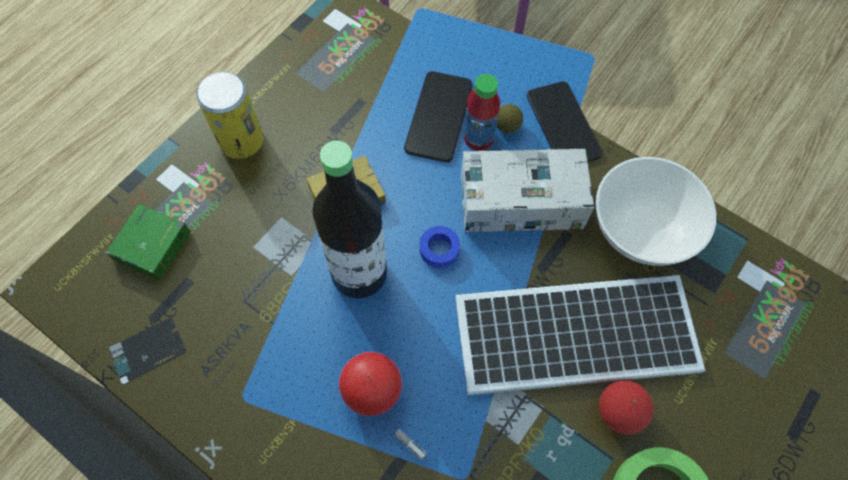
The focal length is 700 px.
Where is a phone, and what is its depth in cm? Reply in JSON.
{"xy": [563, 119], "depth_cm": 104.5}
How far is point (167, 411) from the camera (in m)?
0.87
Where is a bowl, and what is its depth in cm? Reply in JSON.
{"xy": [655, 211], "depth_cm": 98.7}
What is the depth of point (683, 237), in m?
0.96
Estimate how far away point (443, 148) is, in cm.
102.2
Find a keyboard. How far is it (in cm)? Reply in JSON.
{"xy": [576, 335], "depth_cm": 89.6}
